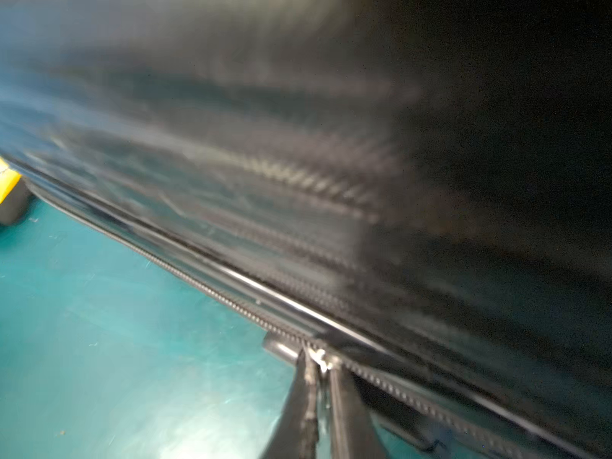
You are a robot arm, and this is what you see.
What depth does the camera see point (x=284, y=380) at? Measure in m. 0.182 m
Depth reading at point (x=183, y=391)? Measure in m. 0.193 m
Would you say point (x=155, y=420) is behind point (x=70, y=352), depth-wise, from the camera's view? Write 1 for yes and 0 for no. 0
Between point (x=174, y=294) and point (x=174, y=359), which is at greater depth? point (x=174, y=294)
